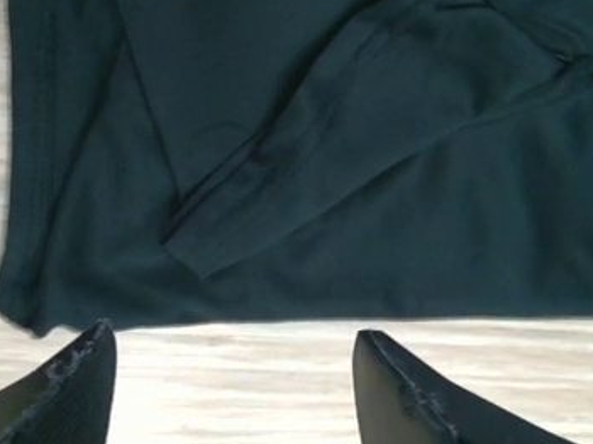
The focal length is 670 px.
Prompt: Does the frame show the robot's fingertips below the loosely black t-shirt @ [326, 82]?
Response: Yes.

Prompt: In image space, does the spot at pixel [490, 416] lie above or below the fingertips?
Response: Below.

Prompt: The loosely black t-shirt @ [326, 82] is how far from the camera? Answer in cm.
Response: 23.8 centimeters.

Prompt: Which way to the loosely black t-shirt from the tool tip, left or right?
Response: Right.

